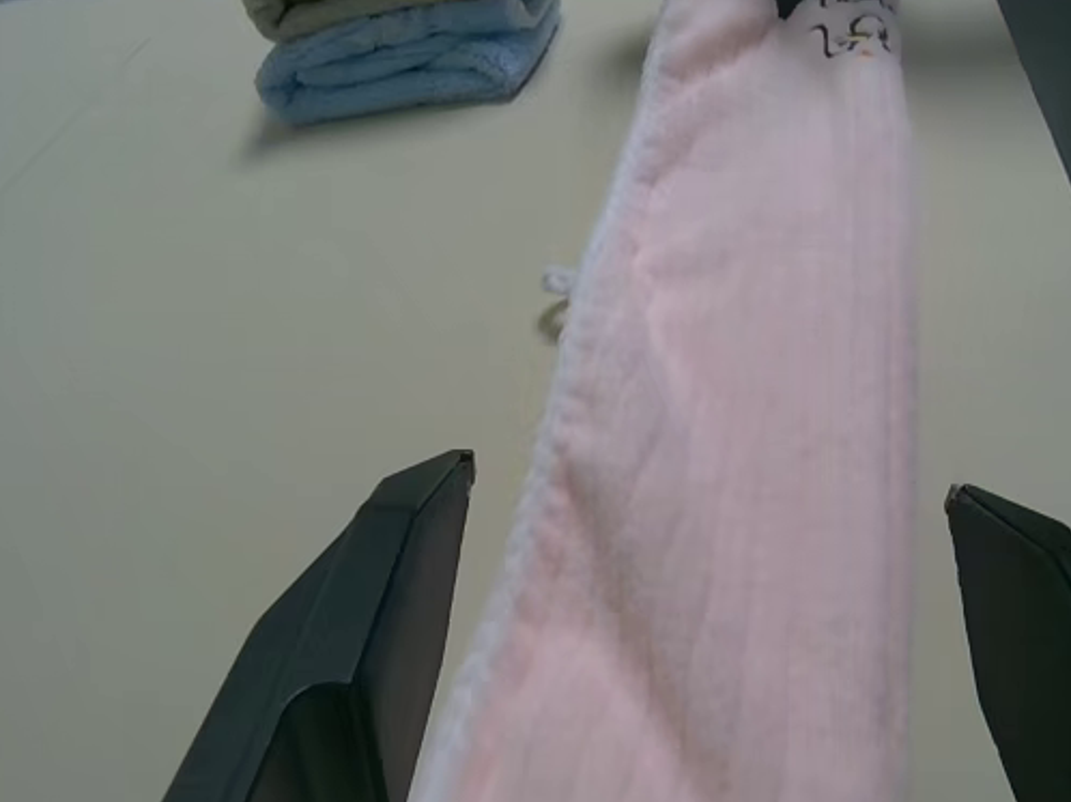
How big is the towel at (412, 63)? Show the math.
True size ≈ 16.0 cm
Edges: (266, 104), (559, 23)
Size in pixels = √((559 - 266)² + (104 - 23)²) = 304 px
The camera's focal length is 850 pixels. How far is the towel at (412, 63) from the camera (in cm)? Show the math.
Distance from the camera = focal length × true size / size in pixels = 850 × 16.0 / 304 = 44.7 cm
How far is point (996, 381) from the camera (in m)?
0.261
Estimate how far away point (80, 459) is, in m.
0.333
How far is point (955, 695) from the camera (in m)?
0.206
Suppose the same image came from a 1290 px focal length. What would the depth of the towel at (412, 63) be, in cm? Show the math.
Distance from the camera = focal length × true size / size in pixels = 1290 × 16.0 / 304 = 67.9 cm
